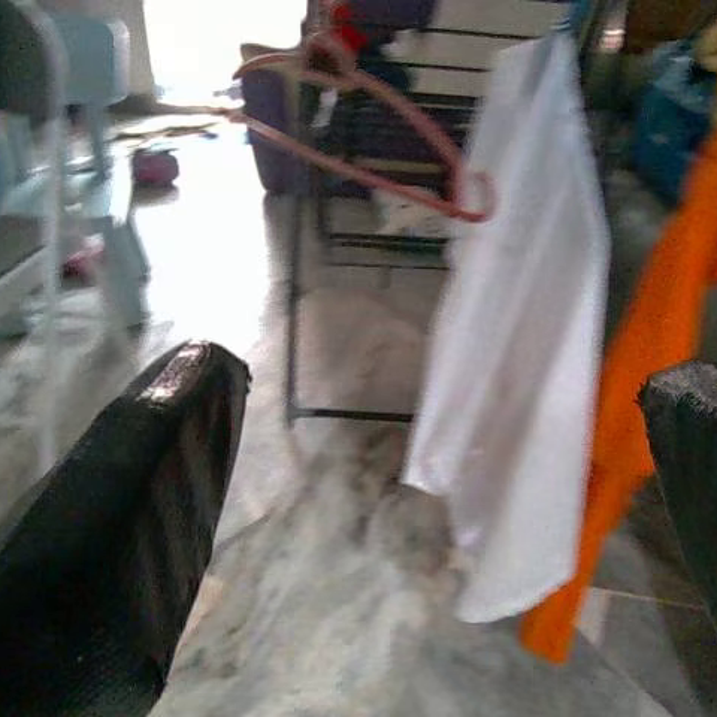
- Need depth of the white garment near (501, 441) from the camera. (in millimetres) A rough figure will do.
= 594
- Next: overall length of the white garment near (501, 441). (in millimetres) A rough figure will do.
= 555
- Could you estimate how far the cloth near (704, 250) is from the camera? (in millimetres) A rough figure will do.
= 449
